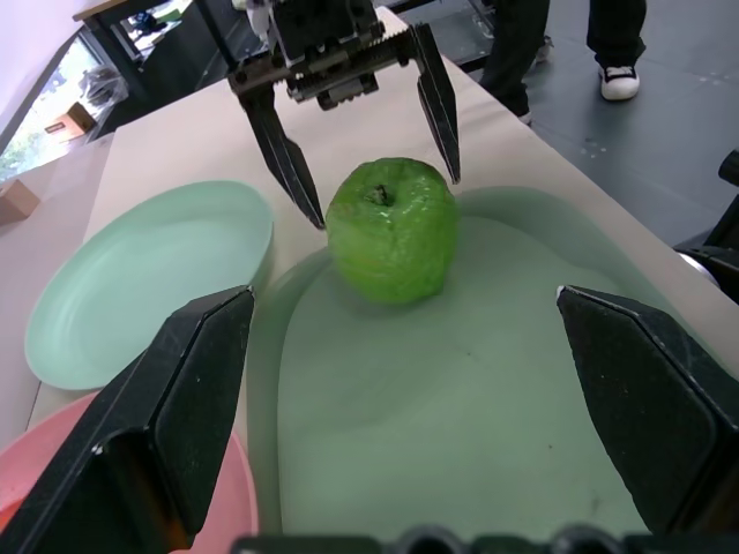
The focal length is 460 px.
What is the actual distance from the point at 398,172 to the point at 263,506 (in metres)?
0.164

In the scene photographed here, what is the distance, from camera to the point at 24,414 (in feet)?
0.987

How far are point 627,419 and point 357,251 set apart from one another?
0.146 m

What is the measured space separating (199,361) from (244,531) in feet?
0.499

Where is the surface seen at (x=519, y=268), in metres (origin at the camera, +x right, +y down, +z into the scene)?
(0.079, -0.006, 0.240)

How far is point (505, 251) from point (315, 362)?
119 mm

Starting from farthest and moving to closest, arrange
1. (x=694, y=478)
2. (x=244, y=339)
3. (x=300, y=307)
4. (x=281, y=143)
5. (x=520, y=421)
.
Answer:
(x=300, y=307) > (x=281, y=143) > (x=520, y=421) > (x=244, y=339) > (x=694, y=478)

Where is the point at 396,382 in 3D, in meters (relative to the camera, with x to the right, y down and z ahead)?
(0.013, 0.050, 0.221)

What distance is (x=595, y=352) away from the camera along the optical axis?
3.47 inches

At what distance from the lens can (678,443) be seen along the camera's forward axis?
0.066 meters

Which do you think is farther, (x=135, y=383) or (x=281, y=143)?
(x=281, y=143)

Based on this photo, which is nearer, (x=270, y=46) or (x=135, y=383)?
(x=135, y=383)

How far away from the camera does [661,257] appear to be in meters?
0.221

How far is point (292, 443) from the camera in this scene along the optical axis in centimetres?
21.5

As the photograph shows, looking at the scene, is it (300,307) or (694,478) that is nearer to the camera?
(694,478)

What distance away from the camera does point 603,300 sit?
0.282 feet

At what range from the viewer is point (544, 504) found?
16.8cm

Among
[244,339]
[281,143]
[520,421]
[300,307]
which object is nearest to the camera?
[244,339]

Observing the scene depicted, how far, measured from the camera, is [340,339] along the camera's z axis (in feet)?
0.806

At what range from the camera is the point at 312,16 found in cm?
19.4

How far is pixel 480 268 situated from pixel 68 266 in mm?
319

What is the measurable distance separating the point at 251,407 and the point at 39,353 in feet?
0.579

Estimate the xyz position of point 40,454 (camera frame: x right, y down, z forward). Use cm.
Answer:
(-18.1, 9.7, 24.7)
